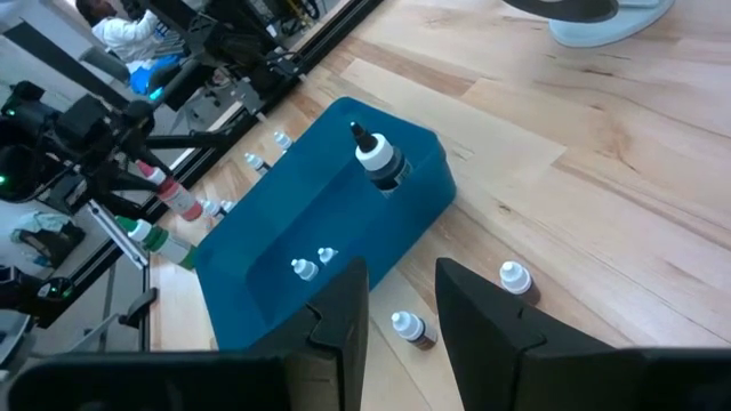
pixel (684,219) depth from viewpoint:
233 millimeters.
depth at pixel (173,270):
563 millimeters.
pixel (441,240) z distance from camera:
326 millimeters.
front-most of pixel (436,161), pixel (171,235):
Pixel (436,161).
